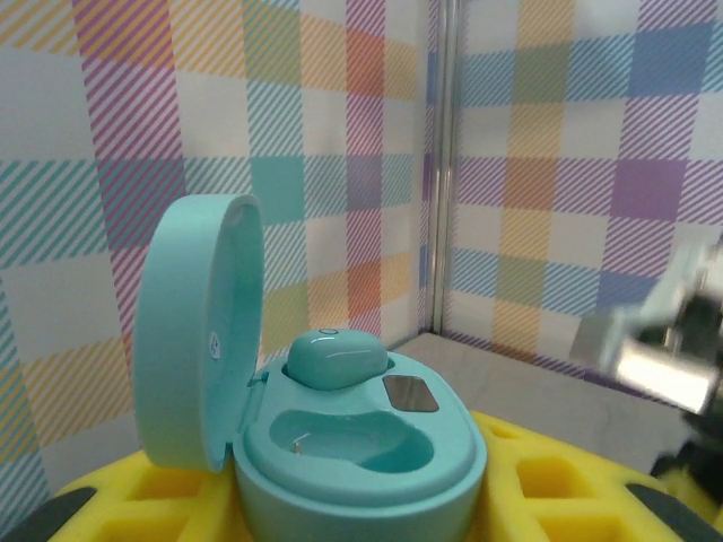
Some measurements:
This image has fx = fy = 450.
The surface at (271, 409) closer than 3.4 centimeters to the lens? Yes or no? no
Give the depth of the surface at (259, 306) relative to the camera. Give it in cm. It's 9.9 centimeters away.
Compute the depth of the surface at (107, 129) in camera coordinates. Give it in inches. Depth: 16.5 inches.
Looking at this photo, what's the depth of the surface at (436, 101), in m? The surface at (436, 101) sits about 0.819 meters away.
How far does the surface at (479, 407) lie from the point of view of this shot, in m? 0.625 meters or so.
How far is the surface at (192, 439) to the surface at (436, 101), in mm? My estimate is 851 millimeters.
